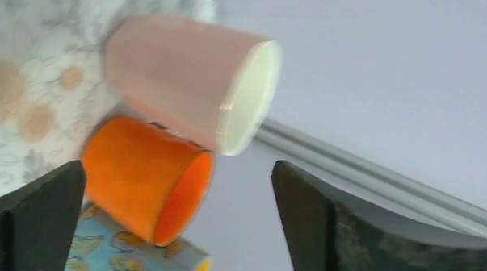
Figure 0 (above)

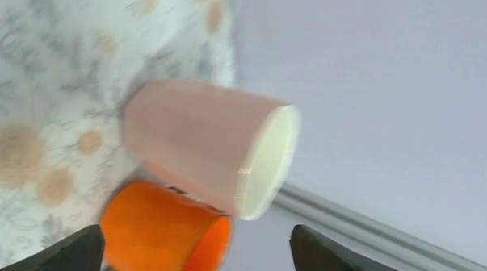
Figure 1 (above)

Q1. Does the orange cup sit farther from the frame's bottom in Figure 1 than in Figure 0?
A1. no

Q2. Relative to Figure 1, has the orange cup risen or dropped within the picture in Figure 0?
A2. risen

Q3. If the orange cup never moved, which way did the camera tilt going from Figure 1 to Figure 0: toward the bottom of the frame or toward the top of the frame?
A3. toward the bottom of the frame

